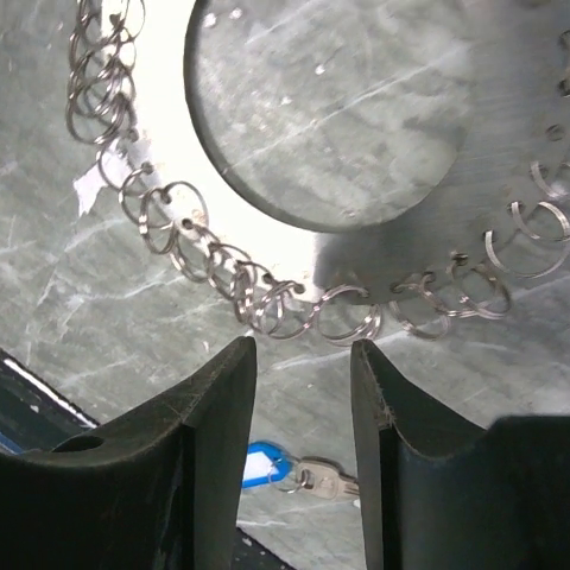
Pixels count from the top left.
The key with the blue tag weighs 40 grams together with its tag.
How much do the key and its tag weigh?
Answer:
The key and its tag weigh 40 grams together.
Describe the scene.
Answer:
A flat metal plate with a large round opening lies on a grey-green marbled surface, with many small metal rings hooked through holes along its edge. Below it, a key with a blue tag is visible between two black gripper fingers.
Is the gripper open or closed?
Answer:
It is open.
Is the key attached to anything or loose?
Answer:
The key is attached by a small ring to a blue tag.
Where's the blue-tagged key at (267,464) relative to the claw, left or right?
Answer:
Left.
